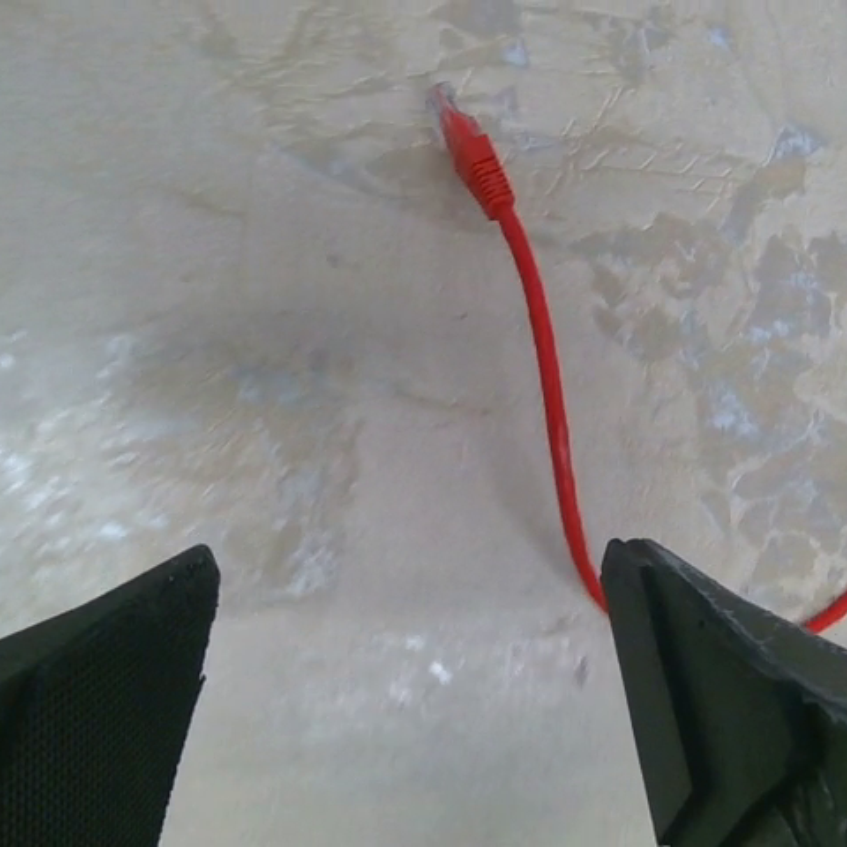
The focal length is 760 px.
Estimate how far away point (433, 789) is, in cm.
25.9
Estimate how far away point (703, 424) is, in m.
0.28
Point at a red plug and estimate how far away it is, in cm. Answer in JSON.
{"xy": [477, 163], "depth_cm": 22.9}
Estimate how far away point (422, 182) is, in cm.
23.4
